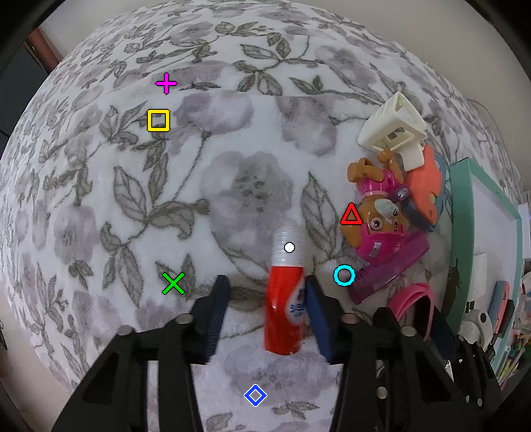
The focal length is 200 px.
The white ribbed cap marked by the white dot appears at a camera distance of 0.12 m.
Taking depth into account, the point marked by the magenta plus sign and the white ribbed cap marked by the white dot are 0.19 m apart.
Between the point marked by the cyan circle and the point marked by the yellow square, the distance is 0.19 m.
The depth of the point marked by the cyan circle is 0.13 m.
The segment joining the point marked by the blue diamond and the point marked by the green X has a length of 0.10 m.
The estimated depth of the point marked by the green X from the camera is 0.12 m.
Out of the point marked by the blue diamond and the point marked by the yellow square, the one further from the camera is the point marked by the yellow square.
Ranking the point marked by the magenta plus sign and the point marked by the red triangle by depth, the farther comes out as the point marked by the magenta plus sign.
